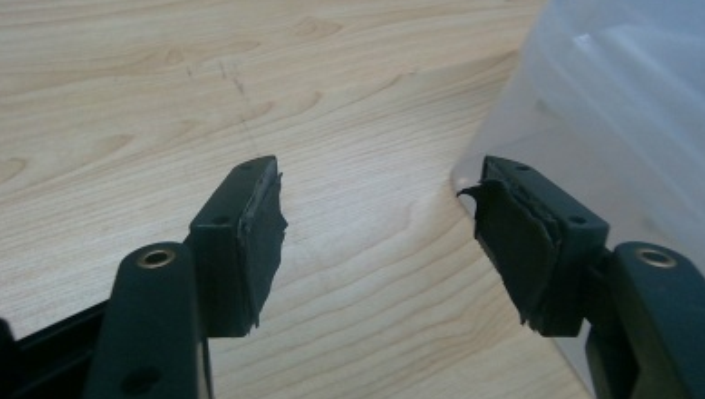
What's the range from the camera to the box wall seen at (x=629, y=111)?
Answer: 13.1 centimeters
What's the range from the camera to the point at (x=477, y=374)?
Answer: 18.5 centimeters
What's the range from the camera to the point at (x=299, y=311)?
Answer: 18.7 centimeters
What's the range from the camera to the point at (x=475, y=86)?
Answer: 29.2 centimeters
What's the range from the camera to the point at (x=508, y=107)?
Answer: 18.3 centimeters
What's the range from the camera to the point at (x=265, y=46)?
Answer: 27.7 centimeters
